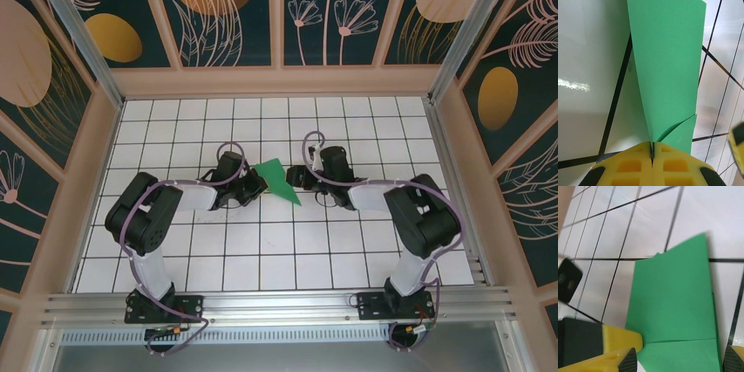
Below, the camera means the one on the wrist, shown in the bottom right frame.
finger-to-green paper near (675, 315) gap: 8.0 cm
